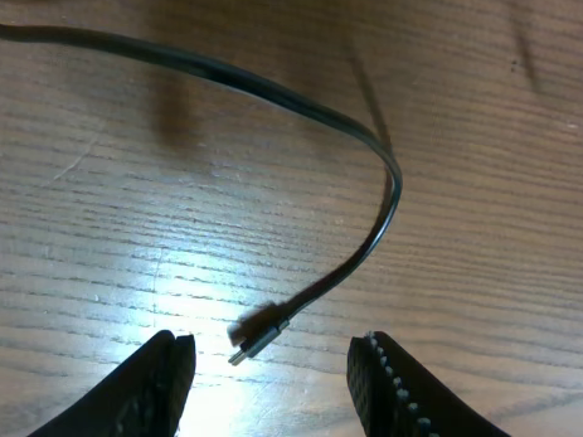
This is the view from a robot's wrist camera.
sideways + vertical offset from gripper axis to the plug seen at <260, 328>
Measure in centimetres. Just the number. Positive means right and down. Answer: (-0.4, 4.4)
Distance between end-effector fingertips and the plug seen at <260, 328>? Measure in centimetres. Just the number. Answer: 7.3
